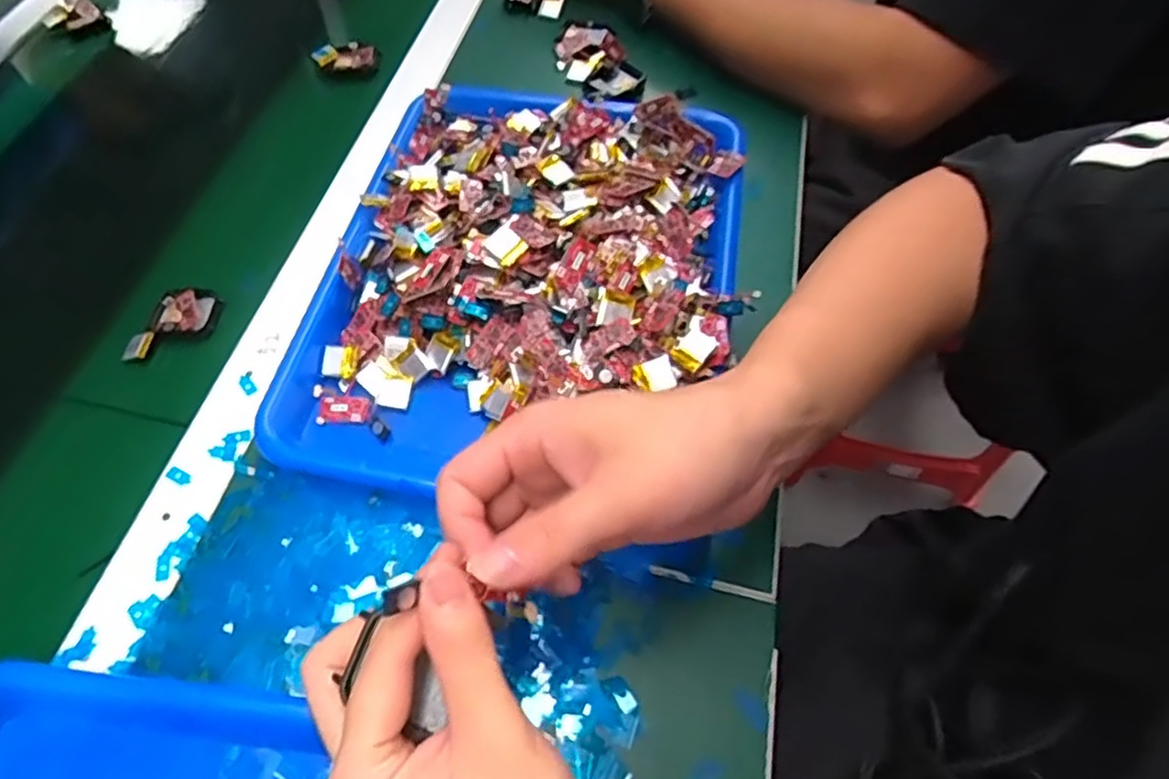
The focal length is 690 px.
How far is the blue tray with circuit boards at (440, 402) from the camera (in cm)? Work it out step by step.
Edge pixels: (258, 449), (741, 129)
True span ≈ 36.5 cm
Span in pixels = √((741 - 258)² + (449 - 129)²) = 579 px
Depth = focal length × true span / span in pixels = 690 × 36.5 / 579 = 43.5 cm
